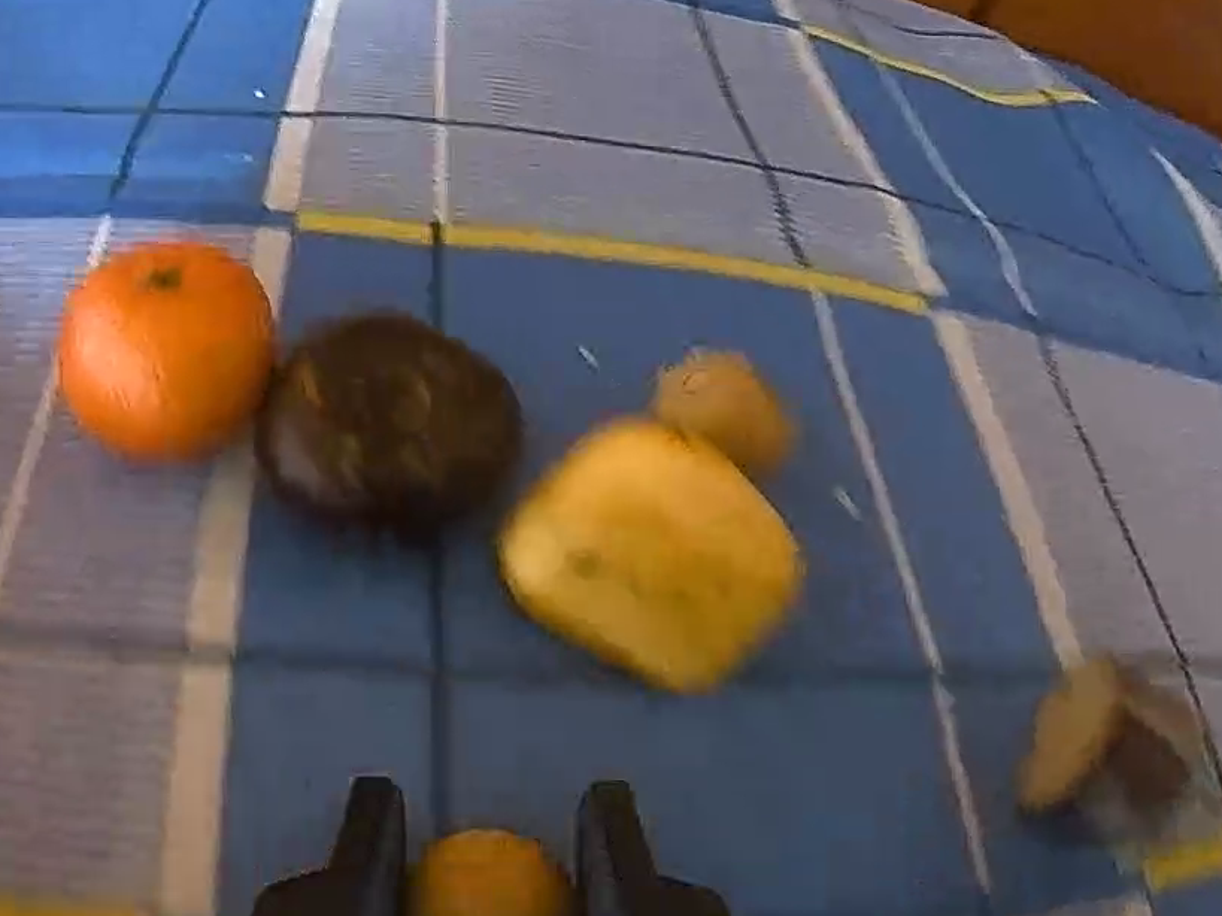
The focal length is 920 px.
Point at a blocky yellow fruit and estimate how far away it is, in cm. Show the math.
Pixel: (651, 557)
Edges: (555, 464), (749, 658)
Apparent size = √((749 - 555)² + (658 - 464)²) = 274 px
Actual size ≈ 4.5 cm
Depth = focal length · actual size / apparent size = 920 · 4.5 / 274 = 15.1 cm
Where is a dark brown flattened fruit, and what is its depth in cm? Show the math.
Pixel: (390, 440)
Edges: (272, 370), (507, 487)
Apparent size = √((507 - 272)² + (487 - 370)²) = 263 px
Actual size ≈ 4.4 cm
Depth = focal length · actual size / apparent size = 920 · 4.4 / 263 = 15.4 cm
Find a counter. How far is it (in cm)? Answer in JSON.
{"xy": [793, 154], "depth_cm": 25.0}
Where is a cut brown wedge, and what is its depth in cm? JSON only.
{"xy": [1106, 743], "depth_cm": 13.0}
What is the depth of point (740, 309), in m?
0.208
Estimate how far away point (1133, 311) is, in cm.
24.8
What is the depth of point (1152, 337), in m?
0.243
